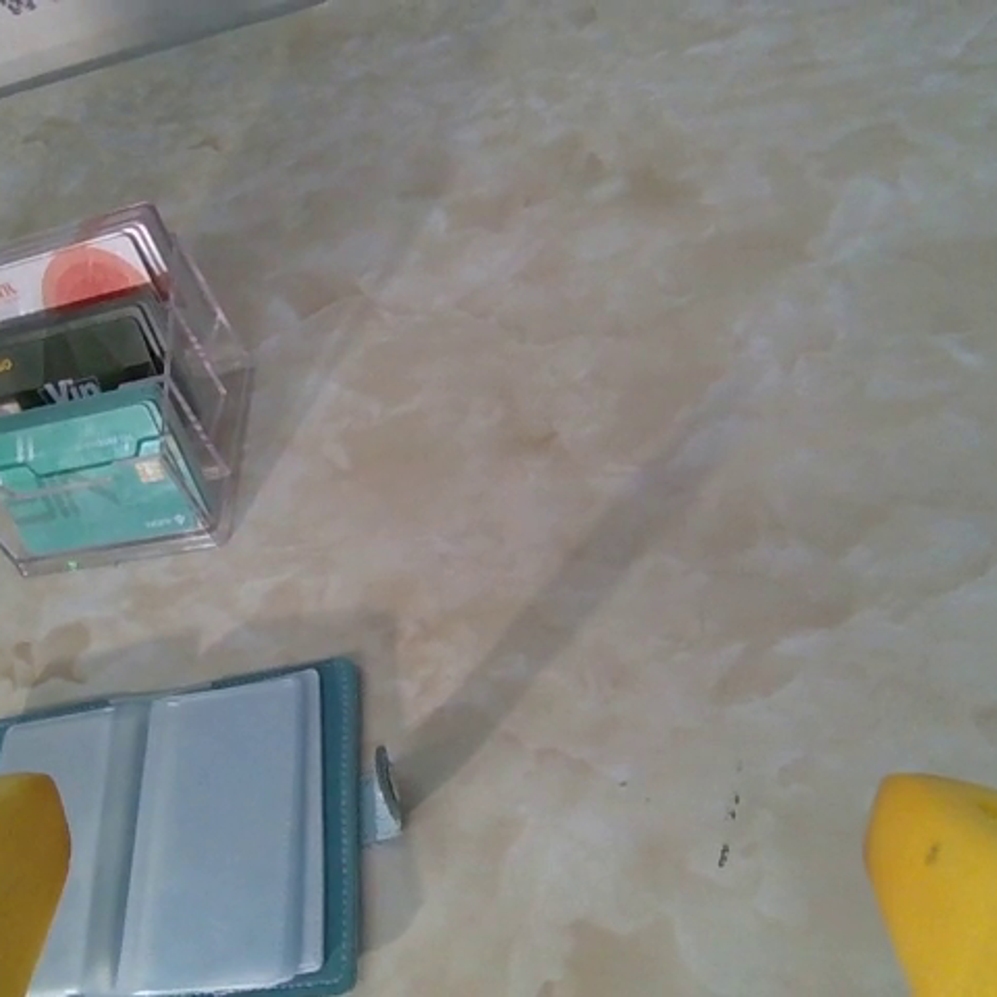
For the tool tip to get to the card holder at (x=173, y=833), move it 9.8 cm left, 14.5 cm down and 13.0 cm forward.
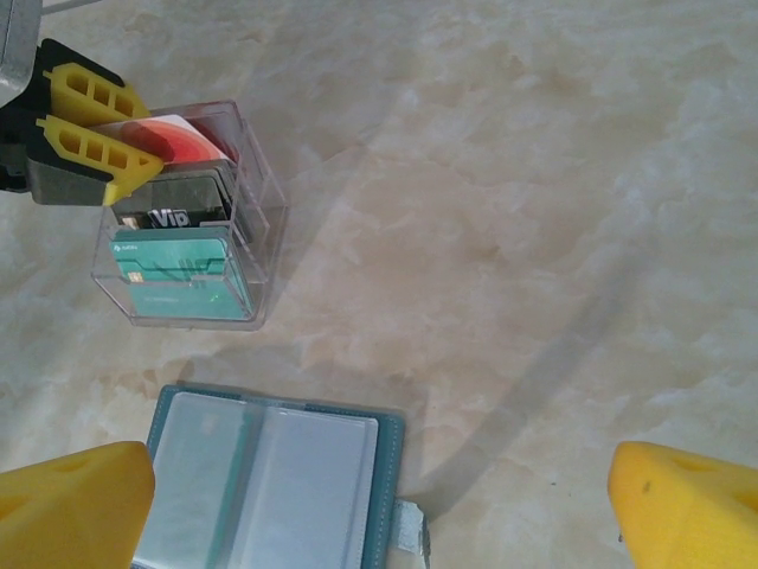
For the tool tip to get to the open wallet at (x=272, y=486), move it 5.7 cm left, 13.1 cm down and 11.0 cm forward.
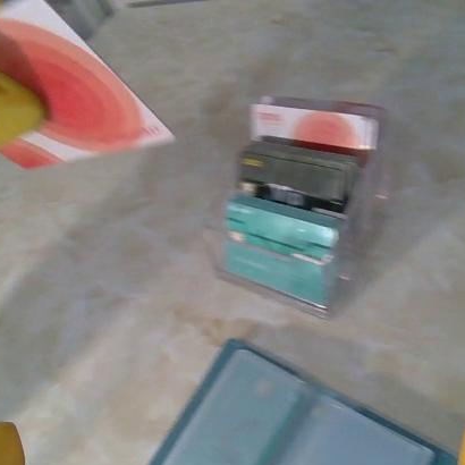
For the tool tip to get to the red-and-white card, move it 5.0 cm left, 6.3 cm up and 7.6 cm forward.
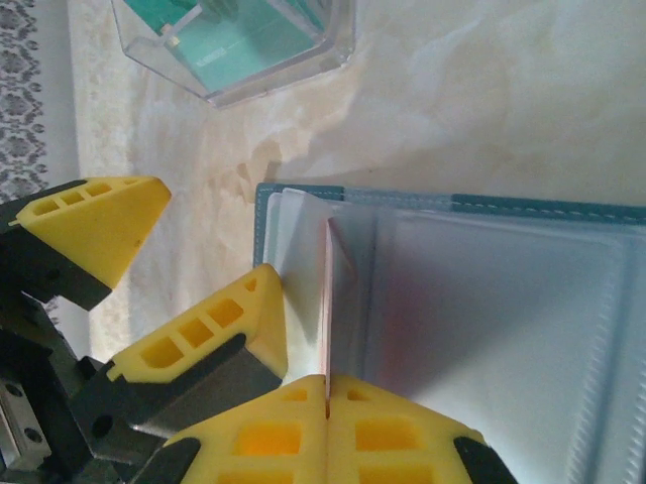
For the tool tip to get to the card holder at (x=485, y=303), move it 3.9 cm right, 1.8 cm up and 1.2 cm forward.
